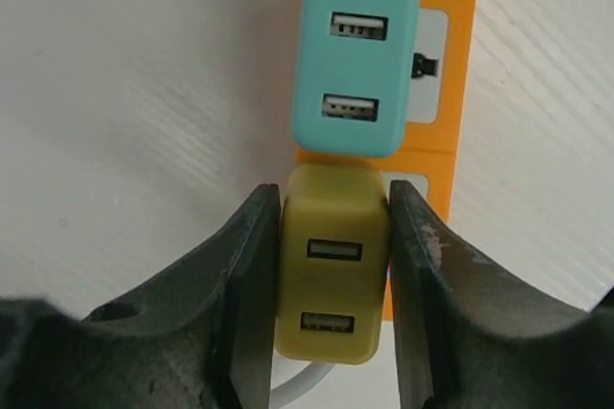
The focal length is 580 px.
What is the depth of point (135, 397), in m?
0.047
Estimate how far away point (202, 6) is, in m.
0.196
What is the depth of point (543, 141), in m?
0.221
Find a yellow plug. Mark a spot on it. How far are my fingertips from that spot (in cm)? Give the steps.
Where the fingertips would meet: at (335, 193), depth ≈ 14.9 cm
Yellow plug: at (335, 215), depth ≈ 12.9 cm
Ahead = object depth - fingertip depth = 12.9 - 14.9 = -2.0 cm
Right of the fingertips ≈ 0.0 cm
Down from the fingertips ≈ 0.3 cm
Total distance = sqrt(ahead^2 + right^2 + down^2) = sqrt((-2.0)^2 + 0.0^2 + 0.3^2) = 2.0 cm
